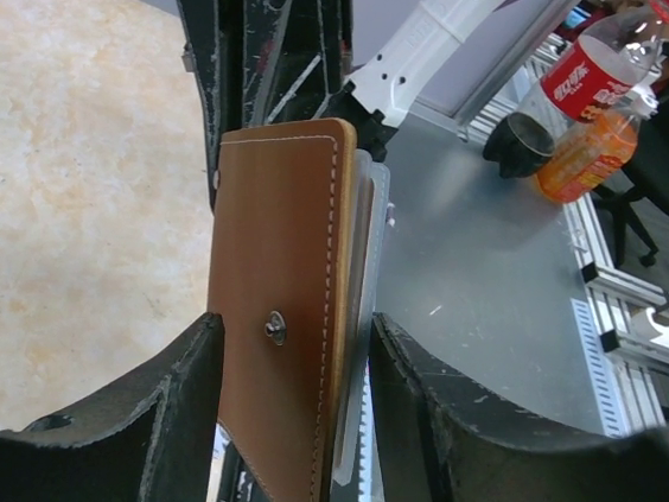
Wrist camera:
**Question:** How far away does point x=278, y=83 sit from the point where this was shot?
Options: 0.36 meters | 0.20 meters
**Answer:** 0.20 meters

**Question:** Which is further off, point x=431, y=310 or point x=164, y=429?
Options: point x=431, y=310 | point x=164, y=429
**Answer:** point x=431, y=310

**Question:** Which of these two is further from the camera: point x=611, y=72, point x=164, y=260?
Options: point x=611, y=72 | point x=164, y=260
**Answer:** point x=611, y=72

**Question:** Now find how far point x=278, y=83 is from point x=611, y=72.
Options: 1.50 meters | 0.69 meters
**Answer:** 0.69 meters

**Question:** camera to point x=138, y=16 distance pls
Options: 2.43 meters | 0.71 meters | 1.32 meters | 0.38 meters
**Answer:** 0.71 meters

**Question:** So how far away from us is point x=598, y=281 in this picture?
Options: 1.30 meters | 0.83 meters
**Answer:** 0.83 meters

